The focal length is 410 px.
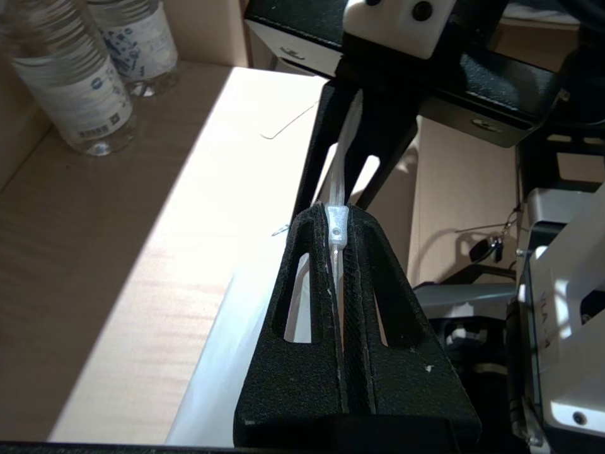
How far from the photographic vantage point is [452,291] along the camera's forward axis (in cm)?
74.8

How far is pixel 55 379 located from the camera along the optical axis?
27.1 centimetres

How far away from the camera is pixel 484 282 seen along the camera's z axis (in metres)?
0.765

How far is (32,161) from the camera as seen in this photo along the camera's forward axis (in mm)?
376

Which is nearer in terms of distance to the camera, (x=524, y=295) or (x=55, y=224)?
(x=55, y=224)

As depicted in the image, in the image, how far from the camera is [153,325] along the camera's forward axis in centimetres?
29.4

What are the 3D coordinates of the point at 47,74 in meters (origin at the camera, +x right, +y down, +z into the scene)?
(-0.188, -0.113, 0.300)

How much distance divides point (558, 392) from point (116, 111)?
1.546 feet

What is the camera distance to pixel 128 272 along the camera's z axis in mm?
318

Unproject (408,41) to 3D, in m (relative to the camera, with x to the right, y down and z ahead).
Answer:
(0.042, -0.075, 0.166)

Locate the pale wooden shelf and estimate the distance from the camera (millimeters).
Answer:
(103, 284), 312 millimeters

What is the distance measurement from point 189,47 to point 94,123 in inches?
5.92

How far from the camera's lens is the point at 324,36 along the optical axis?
176 mm

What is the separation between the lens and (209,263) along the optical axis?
0.325 meters

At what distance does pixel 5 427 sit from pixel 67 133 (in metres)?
0.229

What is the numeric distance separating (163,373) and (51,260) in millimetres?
136

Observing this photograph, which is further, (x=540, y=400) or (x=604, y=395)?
(x=540, y=400)

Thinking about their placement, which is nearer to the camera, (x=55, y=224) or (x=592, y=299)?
(x=55, y=224)
